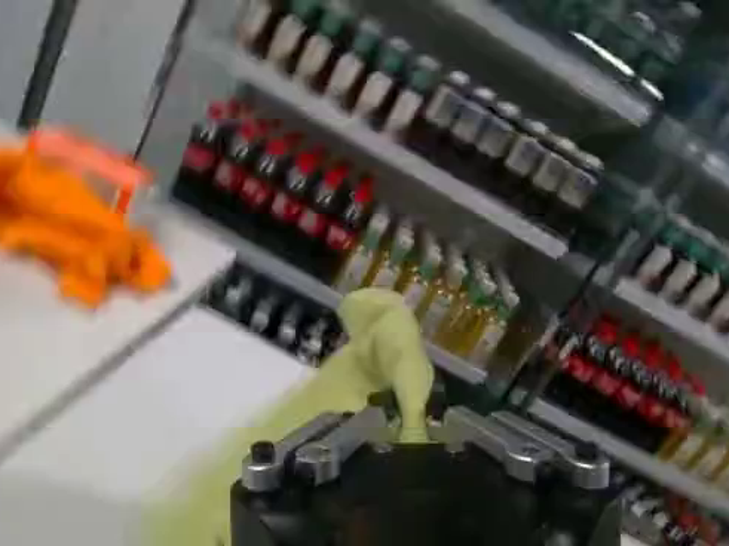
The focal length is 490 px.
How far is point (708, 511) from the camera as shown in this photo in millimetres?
1466

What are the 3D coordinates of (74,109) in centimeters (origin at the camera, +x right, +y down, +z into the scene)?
(-88.0, -49.9, 151.5)

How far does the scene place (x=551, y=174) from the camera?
1111 millimetres

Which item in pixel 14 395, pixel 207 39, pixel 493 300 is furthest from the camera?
pixel 493 300

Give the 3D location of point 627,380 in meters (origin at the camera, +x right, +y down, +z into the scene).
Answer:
(0.666, 0.272, 1.210)

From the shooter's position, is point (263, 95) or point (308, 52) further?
point (263, 95)

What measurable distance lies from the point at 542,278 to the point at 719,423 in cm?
62.2

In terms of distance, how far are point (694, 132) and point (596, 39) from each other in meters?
0.305

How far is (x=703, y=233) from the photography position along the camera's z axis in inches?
45.28

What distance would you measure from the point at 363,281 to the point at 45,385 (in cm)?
78.3

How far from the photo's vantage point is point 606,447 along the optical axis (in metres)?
1.218

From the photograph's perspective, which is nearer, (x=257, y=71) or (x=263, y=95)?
(x=257, y=71)

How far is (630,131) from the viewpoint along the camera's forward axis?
1.114 metres

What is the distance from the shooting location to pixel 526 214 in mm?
1147

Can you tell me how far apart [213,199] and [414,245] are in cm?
47.9

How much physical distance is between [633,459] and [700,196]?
2.393 feet

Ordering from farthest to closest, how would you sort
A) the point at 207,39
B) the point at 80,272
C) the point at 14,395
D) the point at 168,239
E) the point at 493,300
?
the point at 493,300
the point at 207,39
the point at 168,239
the point at 80,272
the point at 14,395

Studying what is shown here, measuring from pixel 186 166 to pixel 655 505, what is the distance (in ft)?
5.037

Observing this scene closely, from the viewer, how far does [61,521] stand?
331 mm

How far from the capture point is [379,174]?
1372 mm

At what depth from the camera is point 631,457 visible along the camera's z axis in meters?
1.216

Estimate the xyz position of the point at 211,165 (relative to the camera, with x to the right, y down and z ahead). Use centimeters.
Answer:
(-33.6, -23.7, 109.4)

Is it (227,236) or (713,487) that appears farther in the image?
(713,487)
